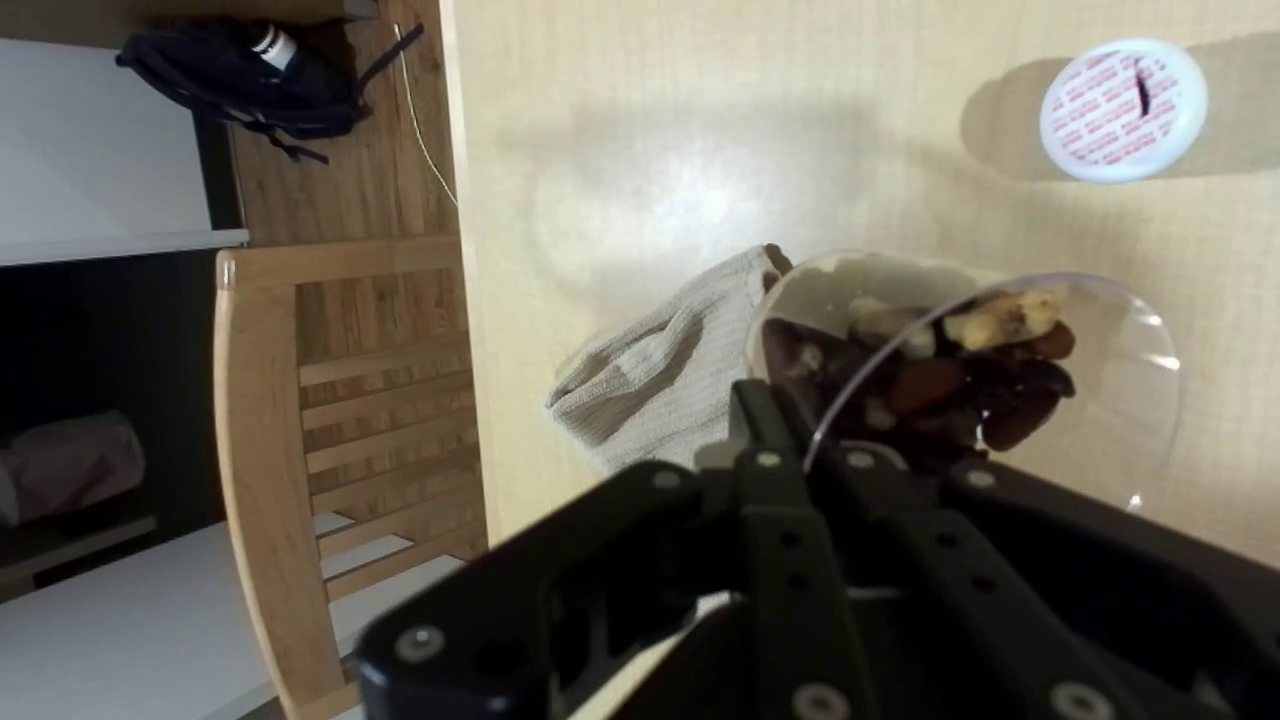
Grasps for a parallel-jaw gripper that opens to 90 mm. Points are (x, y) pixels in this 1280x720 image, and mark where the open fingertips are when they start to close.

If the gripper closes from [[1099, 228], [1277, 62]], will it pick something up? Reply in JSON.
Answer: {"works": false, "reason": "slips"}

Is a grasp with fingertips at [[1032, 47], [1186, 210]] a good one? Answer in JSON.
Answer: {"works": true}

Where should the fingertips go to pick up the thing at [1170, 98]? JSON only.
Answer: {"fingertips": [[1051, 196], [1202, 22]]}

